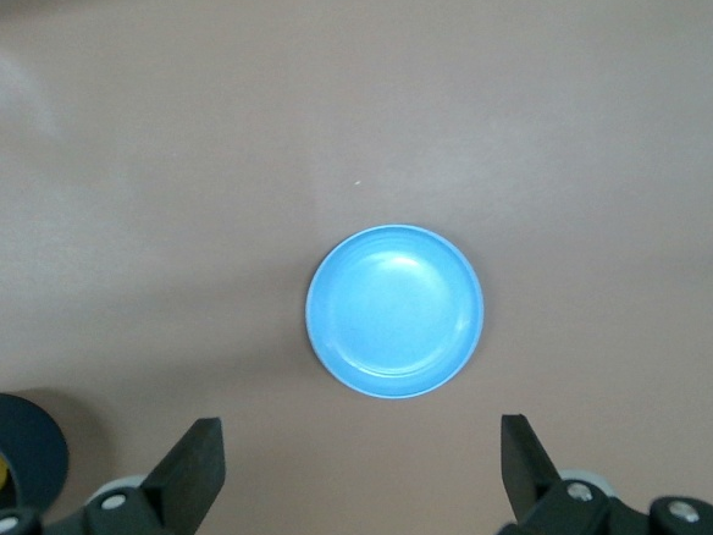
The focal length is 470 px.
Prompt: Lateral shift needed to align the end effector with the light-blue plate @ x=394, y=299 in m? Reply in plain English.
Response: Should be 0.016 m right.

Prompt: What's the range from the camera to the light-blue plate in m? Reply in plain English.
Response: Looks like 0.549 m.

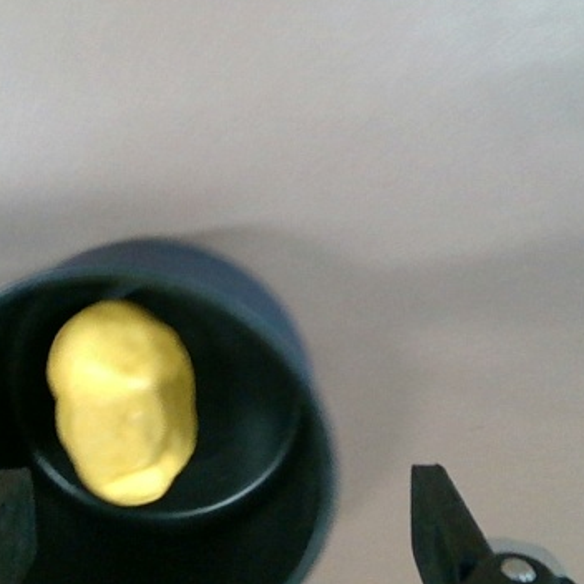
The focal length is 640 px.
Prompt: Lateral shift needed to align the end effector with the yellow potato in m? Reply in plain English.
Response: Should be 0.051 m left.

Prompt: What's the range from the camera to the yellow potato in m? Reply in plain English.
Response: Looks like 0.277 m.

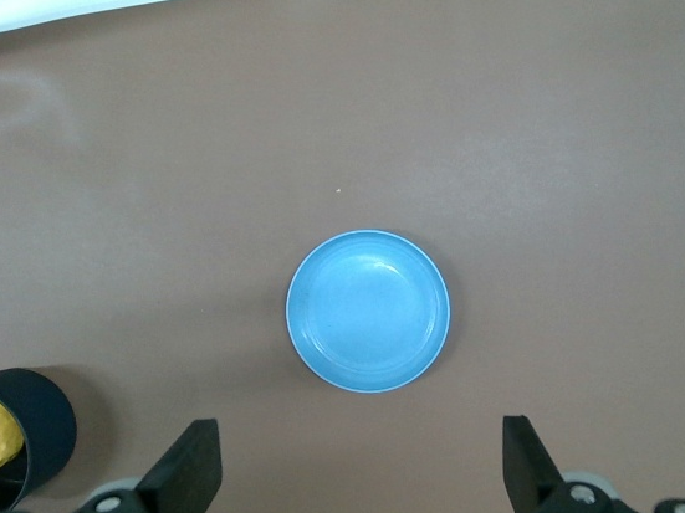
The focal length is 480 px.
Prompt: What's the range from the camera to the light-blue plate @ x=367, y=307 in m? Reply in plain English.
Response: Looks like 0.597 m.

